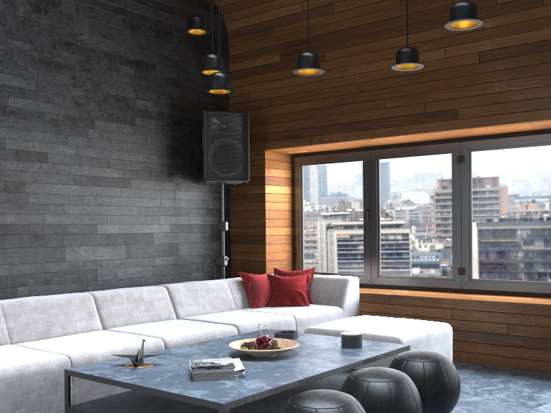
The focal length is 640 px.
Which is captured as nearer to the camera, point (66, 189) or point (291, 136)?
point (66, 189)

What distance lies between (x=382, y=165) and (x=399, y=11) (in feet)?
4.82

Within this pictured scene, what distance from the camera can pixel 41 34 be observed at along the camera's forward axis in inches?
212

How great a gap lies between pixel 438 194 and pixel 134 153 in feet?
9.41

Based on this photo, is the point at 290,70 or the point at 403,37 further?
the point at 290,70

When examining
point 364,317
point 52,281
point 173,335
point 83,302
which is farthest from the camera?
point 52,281

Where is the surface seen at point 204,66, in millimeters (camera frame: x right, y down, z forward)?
(-490, -966, 4513)

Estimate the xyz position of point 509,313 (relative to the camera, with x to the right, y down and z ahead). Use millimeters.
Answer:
(1878, 857, 5081)

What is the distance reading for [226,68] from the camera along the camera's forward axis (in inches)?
278

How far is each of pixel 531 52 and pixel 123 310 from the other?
146 inches

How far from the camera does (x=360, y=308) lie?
235 inches

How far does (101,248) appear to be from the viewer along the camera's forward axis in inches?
227

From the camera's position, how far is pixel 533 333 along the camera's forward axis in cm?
495

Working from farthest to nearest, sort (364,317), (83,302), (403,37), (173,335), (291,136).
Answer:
(291,136), (403,37), (364,317), (83,302), (173,335)

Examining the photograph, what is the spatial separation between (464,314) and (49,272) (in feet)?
11.4

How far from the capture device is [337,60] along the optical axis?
619 cm

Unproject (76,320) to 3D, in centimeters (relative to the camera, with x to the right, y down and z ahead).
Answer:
(-136, 78, 442)

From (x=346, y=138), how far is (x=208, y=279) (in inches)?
81.6

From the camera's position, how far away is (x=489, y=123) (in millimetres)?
5229

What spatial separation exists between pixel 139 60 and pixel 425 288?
11.3ft

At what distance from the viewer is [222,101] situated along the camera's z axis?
7.01 meters

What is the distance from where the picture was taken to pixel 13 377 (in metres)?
3.33

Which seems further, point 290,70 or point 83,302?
point 290,70
